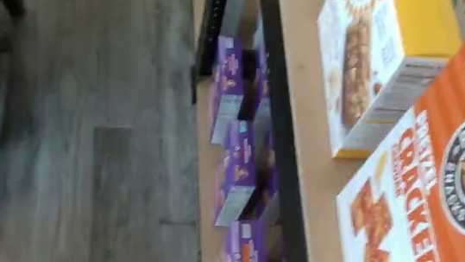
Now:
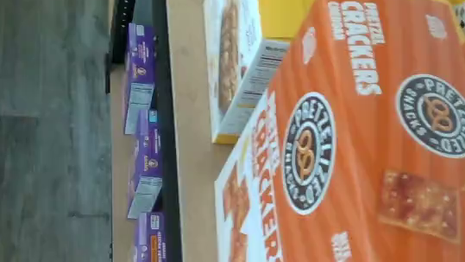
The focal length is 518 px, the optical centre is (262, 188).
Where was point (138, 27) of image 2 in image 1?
[227, 39]
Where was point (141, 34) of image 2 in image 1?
[231, 46]
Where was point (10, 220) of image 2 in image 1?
[107, 226]
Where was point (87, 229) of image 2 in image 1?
[176, 236]
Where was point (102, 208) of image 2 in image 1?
[189, 216]
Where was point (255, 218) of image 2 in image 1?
[401, 236]
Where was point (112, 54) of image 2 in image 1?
[200, 66]
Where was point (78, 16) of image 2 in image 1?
[165, 31]
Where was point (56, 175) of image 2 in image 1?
[147, 183]
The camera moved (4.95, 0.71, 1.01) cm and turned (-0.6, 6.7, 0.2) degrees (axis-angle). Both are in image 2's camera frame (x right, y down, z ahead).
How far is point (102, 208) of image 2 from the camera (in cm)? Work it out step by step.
Same point in image 1: (189, 216)
Lens distortion: small
With the camera's turn undone = (189, 216) rotated by (0.6, -6.7, -0.2) degrees = (126, 212)
Shift in x = 126 - 102 = 24 px
Pixels from centre = 126 - 262 = -136 px
Depth = (focal length * move right - pixels from centre * move ahead) / shift = (518 * 4.95 - (-136) * 1.01) / 24 = (2564.1 - (-137.36)) / 24 = 2701.46 / 24 = 112.6 cm
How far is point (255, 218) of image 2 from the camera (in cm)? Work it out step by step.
Same point in image 1: (401, 236)
Lens distortion: small
With the camera's turn undone = (401, 236) rotated by (0.6, -6.7, -0.2) degrees = (338, 229)
Shift in x = 338 - 255 = 83 px
Pixels from centre = 338 - 262 = 76 px
Depth = (focal length * move right - pixels from centre * move ahead) / shift = (518 * 4.95 - 76 * 1.01) / 83 = (2564.1 - 76.76) / 83 = 2487.34 / 83 = 30.0 cm
